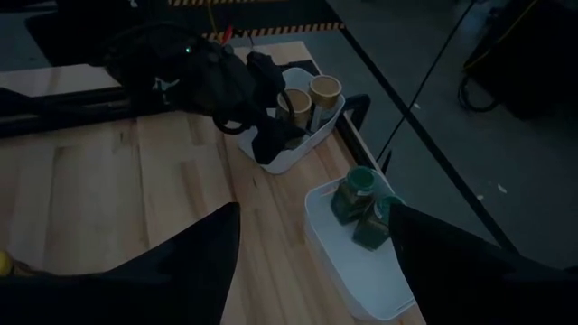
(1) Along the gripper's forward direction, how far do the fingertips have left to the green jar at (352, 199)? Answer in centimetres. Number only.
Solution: 29.0
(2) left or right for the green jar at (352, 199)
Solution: right
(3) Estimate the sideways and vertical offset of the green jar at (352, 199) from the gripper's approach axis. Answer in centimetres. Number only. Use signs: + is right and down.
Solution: [8.0, 14.5]
